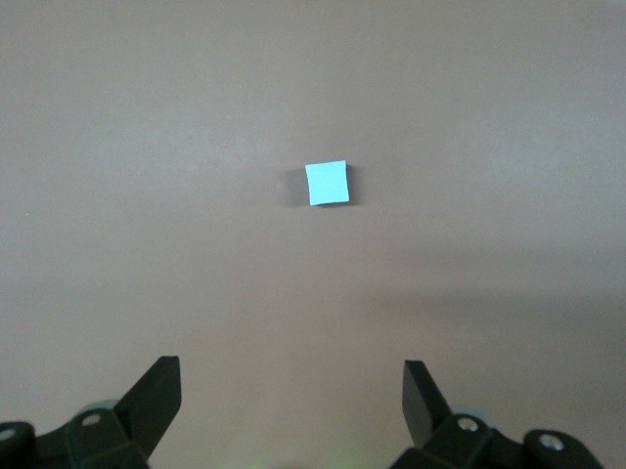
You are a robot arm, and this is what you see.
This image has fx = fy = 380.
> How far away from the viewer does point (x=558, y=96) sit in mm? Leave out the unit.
601
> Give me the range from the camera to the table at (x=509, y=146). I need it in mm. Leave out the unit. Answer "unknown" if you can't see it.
611
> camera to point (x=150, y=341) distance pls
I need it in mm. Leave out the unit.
663
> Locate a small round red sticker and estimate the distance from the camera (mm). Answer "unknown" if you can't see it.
unknown
